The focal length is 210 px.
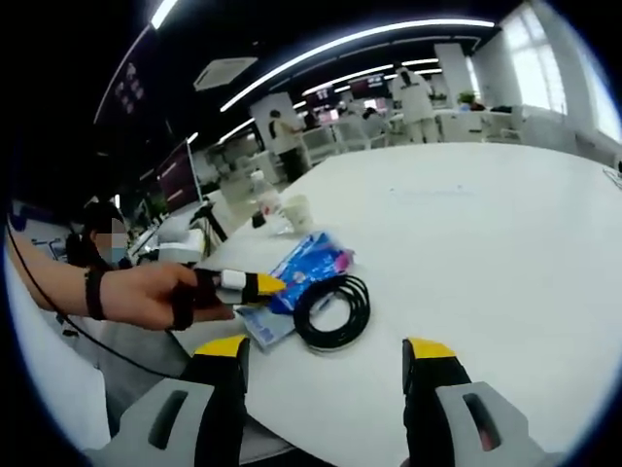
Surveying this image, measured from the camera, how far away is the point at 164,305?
0.179 m

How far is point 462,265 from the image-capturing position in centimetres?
26.7

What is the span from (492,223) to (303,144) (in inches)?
118.35

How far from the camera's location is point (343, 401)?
0.586ft

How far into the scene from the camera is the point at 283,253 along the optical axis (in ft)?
1.548

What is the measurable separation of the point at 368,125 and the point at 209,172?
14.348 feet

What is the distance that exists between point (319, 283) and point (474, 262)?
255mm

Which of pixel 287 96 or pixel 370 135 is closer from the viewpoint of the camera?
pixel 370 135

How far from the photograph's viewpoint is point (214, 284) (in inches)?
9.01

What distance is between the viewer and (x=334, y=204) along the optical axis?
597mm

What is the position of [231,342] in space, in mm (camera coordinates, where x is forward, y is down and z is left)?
(94, 54, 48)

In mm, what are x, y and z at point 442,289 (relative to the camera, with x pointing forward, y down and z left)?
(251, 66, -174)

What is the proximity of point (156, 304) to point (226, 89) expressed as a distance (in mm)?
5315

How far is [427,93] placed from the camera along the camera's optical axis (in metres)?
1.869

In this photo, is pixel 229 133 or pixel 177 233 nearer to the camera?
pixel 177 233

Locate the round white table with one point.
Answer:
[505, 243]

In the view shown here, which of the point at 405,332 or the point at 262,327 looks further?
the point at 262,327

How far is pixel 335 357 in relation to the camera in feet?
0.757
